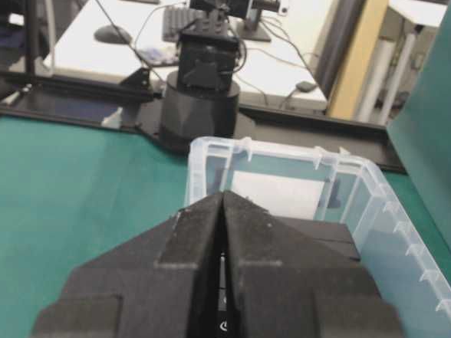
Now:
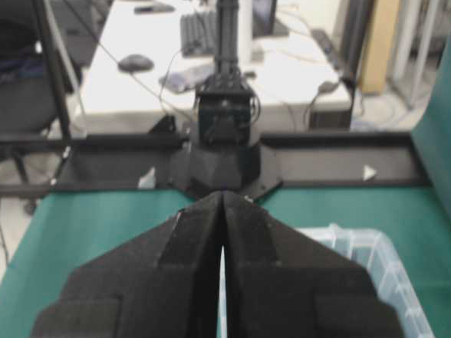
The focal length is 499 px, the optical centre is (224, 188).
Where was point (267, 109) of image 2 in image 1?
[244, 95]
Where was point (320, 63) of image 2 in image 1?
[299, 67]
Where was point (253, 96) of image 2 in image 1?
[240, 44]
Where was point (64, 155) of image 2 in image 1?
[24, 90]
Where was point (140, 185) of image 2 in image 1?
[104, 123]
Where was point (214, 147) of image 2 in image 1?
[191, 92]
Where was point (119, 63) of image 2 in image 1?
[95, 33]
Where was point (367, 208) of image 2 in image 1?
hidden
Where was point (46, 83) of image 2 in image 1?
[13, 55]
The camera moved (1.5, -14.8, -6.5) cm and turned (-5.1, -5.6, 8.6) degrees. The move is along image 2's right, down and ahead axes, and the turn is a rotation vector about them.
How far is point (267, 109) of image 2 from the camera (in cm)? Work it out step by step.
Match in image 1: (244, 95)
Lens distortion: small
Without the rotation = (244, 95) rotated by (5.1, 5.6, -8.6) degrees = (276, 42)
Shift in y = 42 - 109 = -67 px
Pixels from centre = 42 - 188 = -146 px
Depth = (focal length * move down - pixels from centre * move ahead) / shift = (499 * (-14.8) - (-146) * (-6.5)) / (-67) = (-7385.2 - 949) / (-67) = -8334.2 / (-67) = 124.4 cm
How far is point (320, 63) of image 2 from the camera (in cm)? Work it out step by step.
Match in image 1: (299, 67)
Lens distortion: small
Without the rotation = (299, 67) rotated by (5.1, 5.6, -8.6) degrees = (329, 2)
Shift in y = 2 - 63 = -61 px
Pixels from centre = 2 - 188 = -186 px
Depth = (focal length * move down - pixels from centre * move ahead) / shift = (499 * (-14.8) - (-186) * (-6.5)) / (-61) = (-7385.2 - 1209) / (-61) = -8594.2 / (-61) = 140.9 cm
